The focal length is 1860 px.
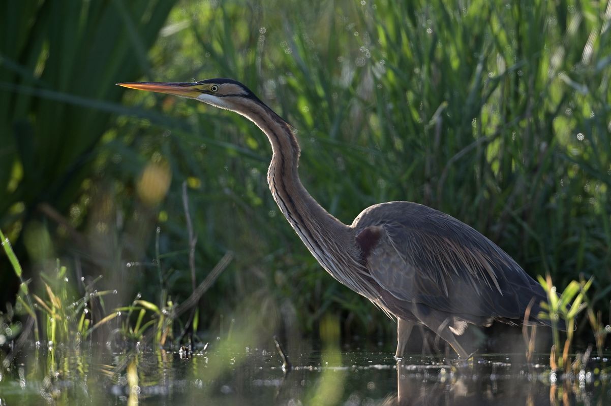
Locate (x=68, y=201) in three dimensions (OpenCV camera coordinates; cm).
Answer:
(-172, -1, 1349)

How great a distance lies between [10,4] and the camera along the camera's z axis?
12672mm

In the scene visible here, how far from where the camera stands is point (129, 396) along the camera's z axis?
710 centimetres

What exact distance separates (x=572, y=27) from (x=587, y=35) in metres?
0.83

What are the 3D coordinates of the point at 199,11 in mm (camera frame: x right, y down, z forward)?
(-901, -1631, 15812)

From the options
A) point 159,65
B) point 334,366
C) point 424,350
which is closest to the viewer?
point 334,366

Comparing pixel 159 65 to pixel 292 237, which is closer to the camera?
pixel 292 237

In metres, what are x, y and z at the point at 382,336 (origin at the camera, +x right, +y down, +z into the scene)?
(0.48, 0.83, 11.50)

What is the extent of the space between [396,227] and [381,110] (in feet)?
4.68

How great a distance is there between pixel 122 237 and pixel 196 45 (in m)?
3.58

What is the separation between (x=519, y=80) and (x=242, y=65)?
2.05 metres

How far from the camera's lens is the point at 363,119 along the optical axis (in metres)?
12.0

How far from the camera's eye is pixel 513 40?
37.0 ft

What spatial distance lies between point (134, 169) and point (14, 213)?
1.02m

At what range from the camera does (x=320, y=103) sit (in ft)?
38.5

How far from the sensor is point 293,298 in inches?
457

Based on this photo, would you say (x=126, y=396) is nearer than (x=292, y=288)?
Yes

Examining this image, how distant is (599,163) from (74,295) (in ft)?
11.2

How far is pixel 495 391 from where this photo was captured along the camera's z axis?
723 centimetres

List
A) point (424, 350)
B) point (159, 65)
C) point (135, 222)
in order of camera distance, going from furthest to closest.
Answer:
point (159, 65)
point (135, 222)
point (424, 350)

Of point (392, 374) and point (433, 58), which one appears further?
point (433, 58)

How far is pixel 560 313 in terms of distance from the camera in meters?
9.43

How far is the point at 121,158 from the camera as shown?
1423 cm
